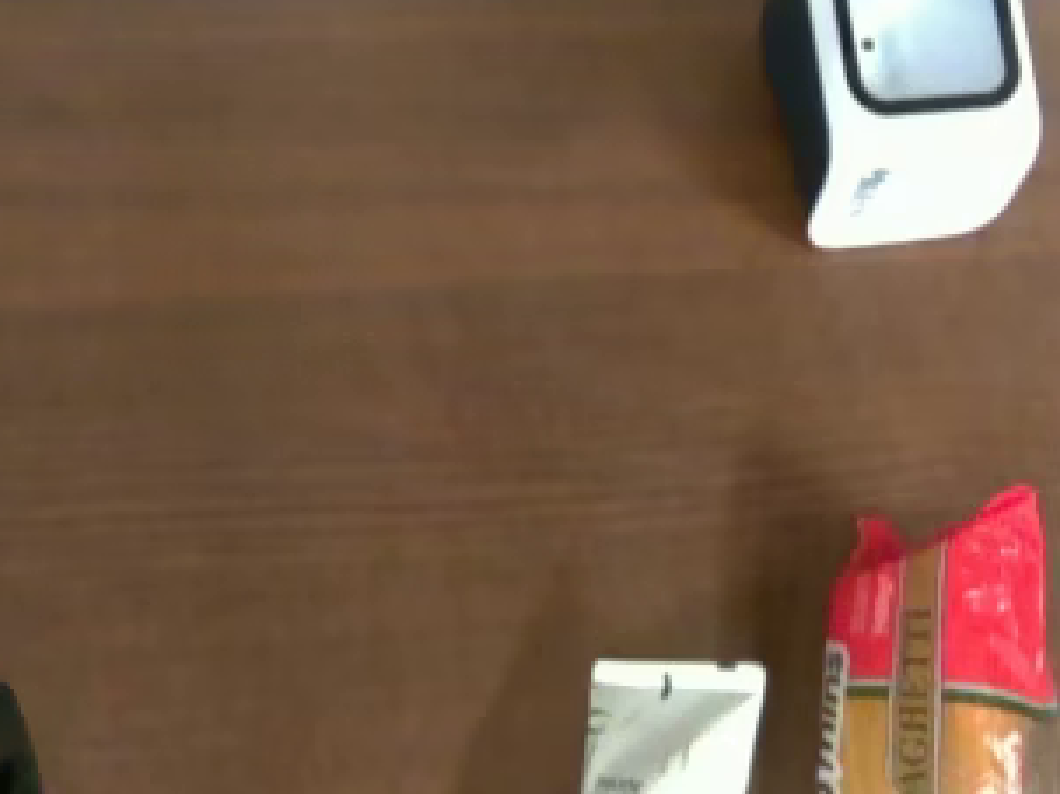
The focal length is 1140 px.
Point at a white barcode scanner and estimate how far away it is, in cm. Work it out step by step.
Position in the image: (897, 61)
Endpoints: (770, 85), (1024, 36)
Size in pixels = √((1024 - 770)² + (85 - 36)²) = 259 px
Physical size ≈ 10.3 cm
Depth = focal length · physical size / size in pixels = 1140 · 10.3 / 259 = 45.3 cm
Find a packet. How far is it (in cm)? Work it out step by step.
Position in the image: (935, 764)
Endpoints: (823, 727), (1051, 727)
Size in pixels = 1051 - 823 = 228 px
Physical size ≈ 7.1 cm
Depth = focal length · physical size / size in pixels = 1140 · 7.1 / 228 = 35.5 cm
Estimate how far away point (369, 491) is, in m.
0.410
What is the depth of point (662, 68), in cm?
51.0
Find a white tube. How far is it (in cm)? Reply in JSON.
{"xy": [673, 708], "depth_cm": 34.5}
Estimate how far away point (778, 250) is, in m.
0.481
